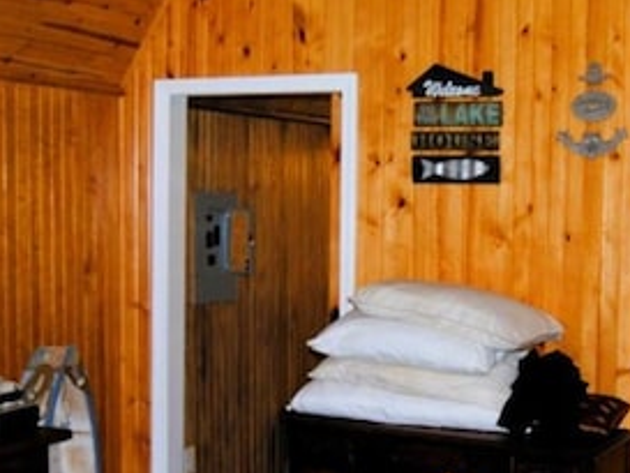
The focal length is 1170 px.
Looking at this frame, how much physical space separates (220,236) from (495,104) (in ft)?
5.88

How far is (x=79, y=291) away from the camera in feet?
16.1

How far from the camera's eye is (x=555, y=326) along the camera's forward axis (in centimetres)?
419

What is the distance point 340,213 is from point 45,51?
129 cm

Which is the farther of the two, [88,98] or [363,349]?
[88,98]

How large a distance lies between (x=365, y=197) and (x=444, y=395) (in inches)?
38.2

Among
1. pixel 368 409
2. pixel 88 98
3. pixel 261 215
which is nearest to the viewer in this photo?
pixel 368 409

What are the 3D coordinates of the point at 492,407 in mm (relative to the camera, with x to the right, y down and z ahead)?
(600, 577, 3903)

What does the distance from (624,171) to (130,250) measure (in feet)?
7.04

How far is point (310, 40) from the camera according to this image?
471cm

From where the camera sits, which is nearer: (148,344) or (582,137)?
(582,137)

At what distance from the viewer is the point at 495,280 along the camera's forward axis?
173 inches

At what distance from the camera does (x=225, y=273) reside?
5733 mm

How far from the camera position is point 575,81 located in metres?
4.25

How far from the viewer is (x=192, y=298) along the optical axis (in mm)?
5498

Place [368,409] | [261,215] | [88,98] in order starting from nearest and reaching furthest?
[368,409] < [88,98] < [261,215]

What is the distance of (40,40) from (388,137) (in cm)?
136

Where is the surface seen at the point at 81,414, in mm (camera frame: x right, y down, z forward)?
(-887, 680, 4502)

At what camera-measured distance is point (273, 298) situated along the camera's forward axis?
621 cm

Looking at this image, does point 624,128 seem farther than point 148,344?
No

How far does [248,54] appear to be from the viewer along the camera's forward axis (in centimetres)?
484

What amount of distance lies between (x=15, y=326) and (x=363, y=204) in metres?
1.43

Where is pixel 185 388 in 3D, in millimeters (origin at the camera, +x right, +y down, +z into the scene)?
(-590, 700, 5384)
